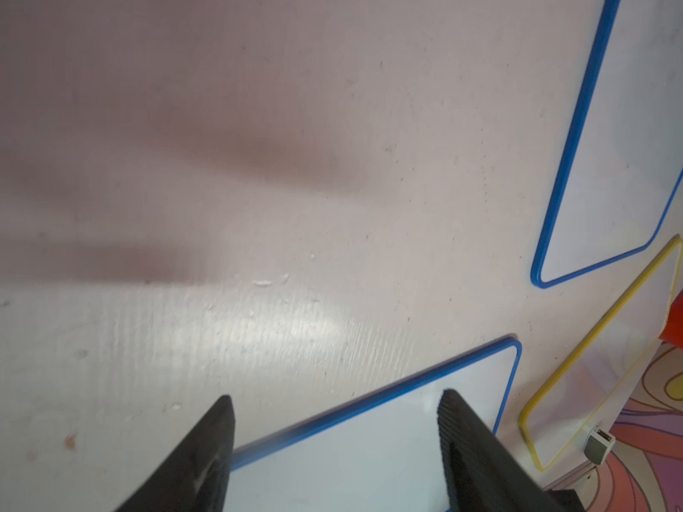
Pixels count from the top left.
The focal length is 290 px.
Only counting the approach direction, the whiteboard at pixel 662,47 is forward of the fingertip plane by 0.181 m.
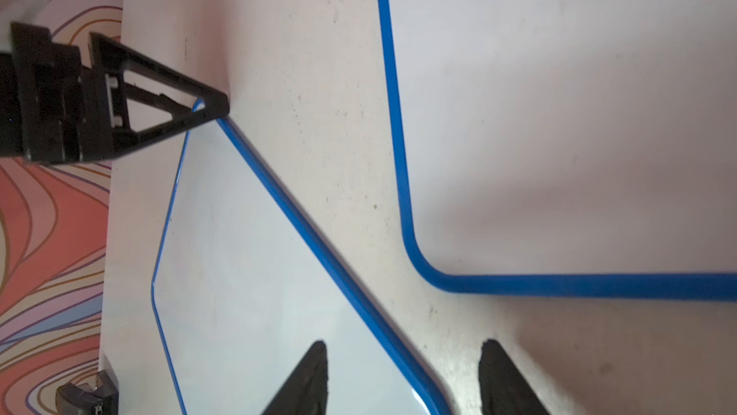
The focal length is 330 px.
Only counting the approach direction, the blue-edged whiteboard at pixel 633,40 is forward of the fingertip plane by 0.033 m.
